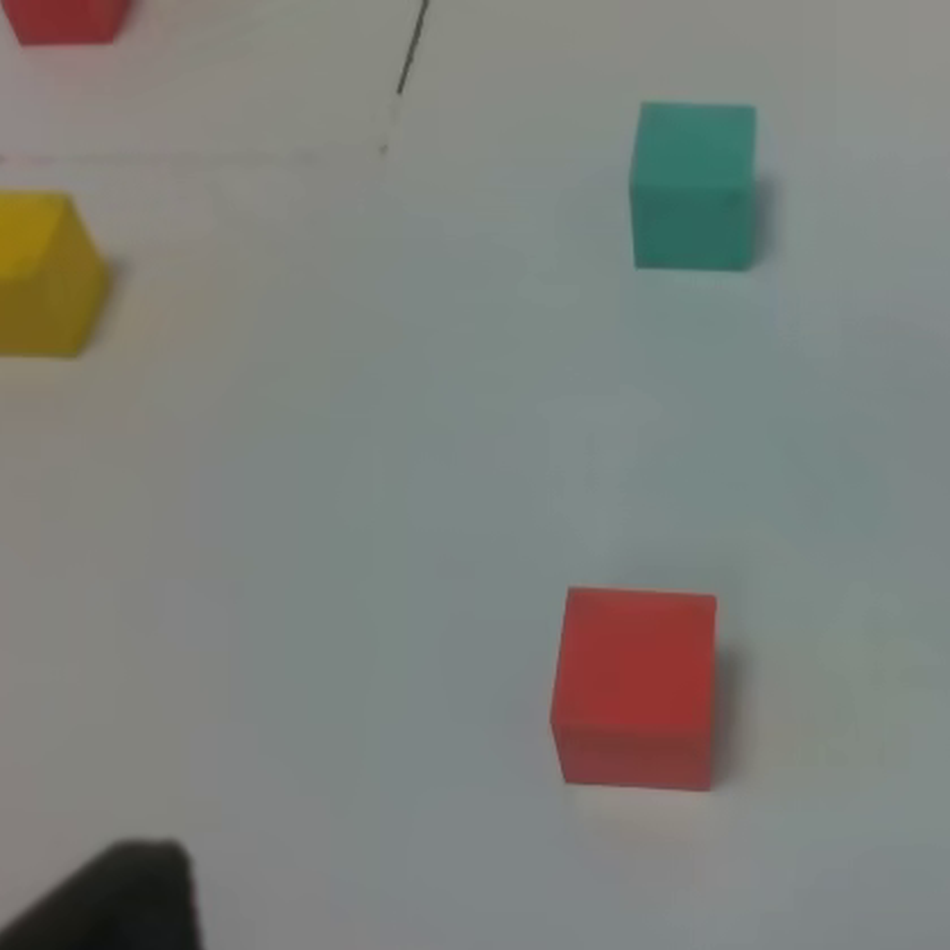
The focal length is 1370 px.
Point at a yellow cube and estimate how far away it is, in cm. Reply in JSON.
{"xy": [7, 272], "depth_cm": 44.8}
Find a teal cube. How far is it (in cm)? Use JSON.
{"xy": [695, 186], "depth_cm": 45.8}
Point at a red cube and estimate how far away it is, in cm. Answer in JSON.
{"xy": [636, 684], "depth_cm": 35.4}
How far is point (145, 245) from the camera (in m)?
0.51
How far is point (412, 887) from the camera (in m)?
0.37
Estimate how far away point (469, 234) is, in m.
0.51
